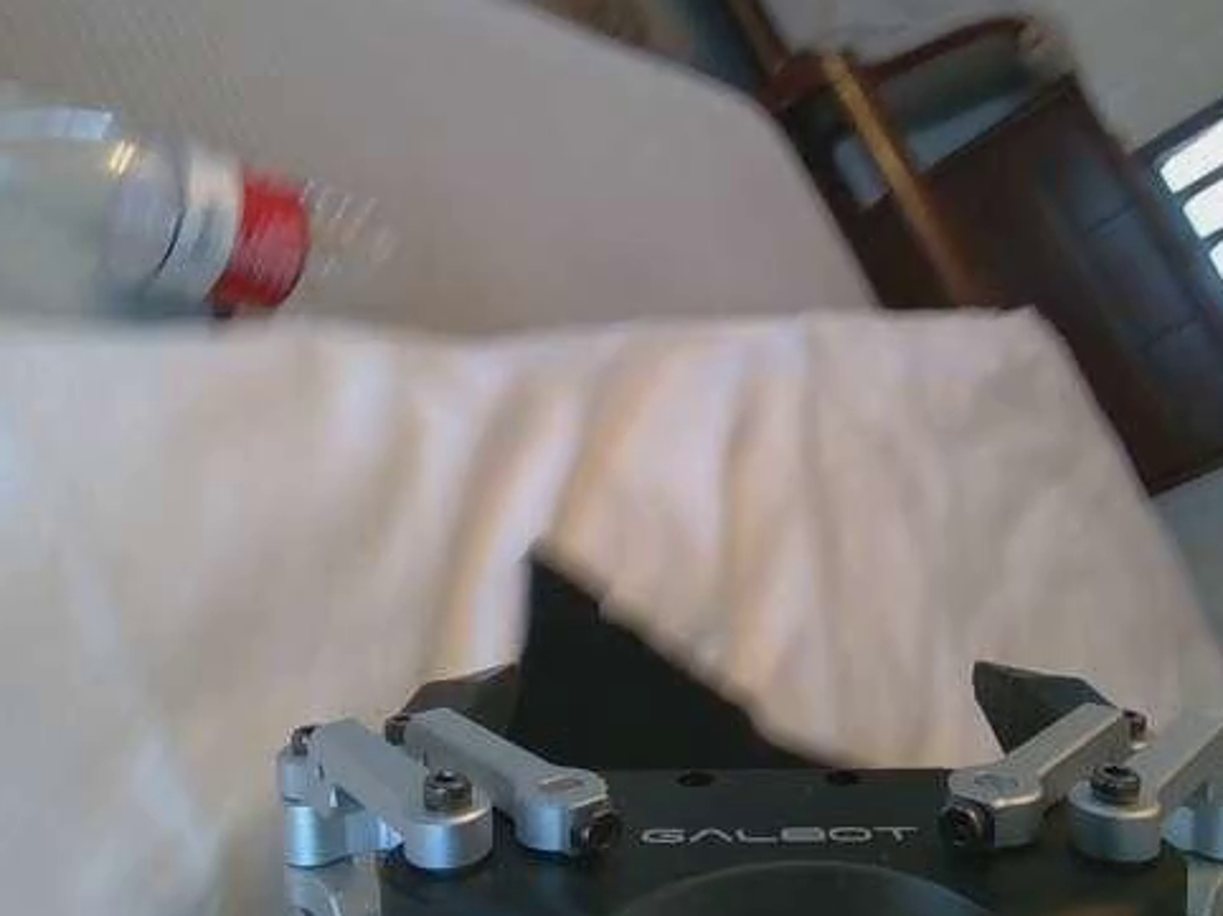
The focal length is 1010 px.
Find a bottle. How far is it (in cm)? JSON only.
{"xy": [62, 211], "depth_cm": 38.0}
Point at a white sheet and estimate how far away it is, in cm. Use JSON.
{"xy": [163, 549], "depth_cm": 18.4}
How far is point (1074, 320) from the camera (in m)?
2.86
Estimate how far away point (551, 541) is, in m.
0.28
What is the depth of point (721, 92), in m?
1.36
